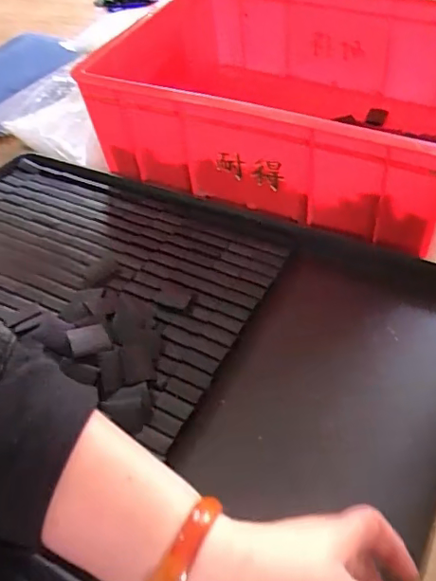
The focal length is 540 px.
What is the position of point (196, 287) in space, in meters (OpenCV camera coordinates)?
(-0.020, -0.003, 0.523)

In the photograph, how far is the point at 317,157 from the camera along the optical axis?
0.491 meters

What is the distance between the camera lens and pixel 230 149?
21.20 inches

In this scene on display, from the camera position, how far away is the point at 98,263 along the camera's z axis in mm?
560

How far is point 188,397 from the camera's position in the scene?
446 millimetres

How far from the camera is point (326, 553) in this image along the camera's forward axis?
0.971 ft

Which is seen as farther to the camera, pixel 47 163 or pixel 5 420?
pixel 47 163

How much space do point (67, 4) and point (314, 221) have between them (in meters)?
0.982

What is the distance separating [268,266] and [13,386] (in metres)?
0.284

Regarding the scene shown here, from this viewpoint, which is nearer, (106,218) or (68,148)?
(106,218)

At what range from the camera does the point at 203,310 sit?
504 millimetres

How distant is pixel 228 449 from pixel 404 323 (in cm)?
19.3

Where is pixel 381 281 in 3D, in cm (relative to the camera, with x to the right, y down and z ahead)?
(15.8, -0.9, 51.3)

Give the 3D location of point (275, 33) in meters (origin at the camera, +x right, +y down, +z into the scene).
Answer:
(0.081, -0.365, 0.727)

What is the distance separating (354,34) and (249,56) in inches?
7.14

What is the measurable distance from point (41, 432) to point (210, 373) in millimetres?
172

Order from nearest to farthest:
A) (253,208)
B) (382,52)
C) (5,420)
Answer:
(5,420), (253,208), (382,52)

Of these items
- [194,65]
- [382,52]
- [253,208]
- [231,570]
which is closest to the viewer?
[231,570]

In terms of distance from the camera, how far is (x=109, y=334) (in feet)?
1.549

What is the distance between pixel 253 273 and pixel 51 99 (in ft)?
1.439

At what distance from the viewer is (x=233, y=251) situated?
0.556 meters

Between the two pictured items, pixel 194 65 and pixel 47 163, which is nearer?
pixel 47 163

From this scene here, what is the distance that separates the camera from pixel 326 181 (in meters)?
0.510
